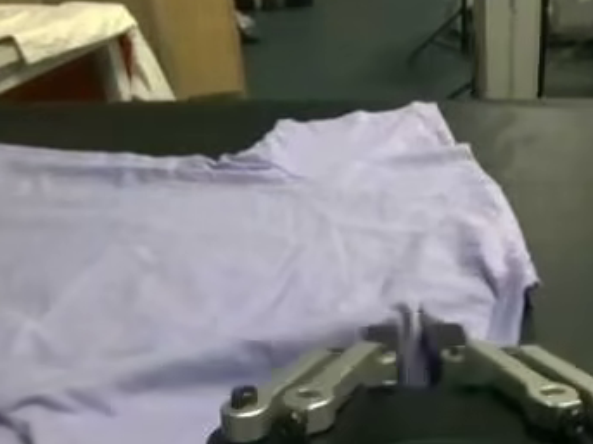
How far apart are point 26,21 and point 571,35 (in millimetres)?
2961

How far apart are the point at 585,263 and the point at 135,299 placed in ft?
0.856

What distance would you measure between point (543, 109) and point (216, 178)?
11.67 inches

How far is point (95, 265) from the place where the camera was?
38.5 centimetres

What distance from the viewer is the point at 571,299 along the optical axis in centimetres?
28.7

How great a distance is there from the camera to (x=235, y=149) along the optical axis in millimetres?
511

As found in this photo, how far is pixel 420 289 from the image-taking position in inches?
12.01

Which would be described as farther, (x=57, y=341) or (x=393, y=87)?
(x=393, y=87)

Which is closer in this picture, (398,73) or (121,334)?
(121,334)

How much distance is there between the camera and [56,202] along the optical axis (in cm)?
46.8

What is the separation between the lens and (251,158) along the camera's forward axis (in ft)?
1.525

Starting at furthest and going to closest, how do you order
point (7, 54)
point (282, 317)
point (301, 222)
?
point (7, 54)
point (301, 222)
point (282, 317)

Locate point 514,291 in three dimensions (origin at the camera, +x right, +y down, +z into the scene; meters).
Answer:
(0.115, 0.037, 0.290)

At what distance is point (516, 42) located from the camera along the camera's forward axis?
3.707 feet

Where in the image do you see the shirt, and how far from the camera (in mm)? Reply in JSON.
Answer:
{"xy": [175, 242], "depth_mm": 393}

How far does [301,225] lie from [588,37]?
3.333 metres

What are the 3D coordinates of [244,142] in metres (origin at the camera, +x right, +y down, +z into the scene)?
(-0.045, -0.072, 0.523)

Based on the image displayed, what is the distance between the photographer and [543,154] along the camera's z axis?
1.390 feet
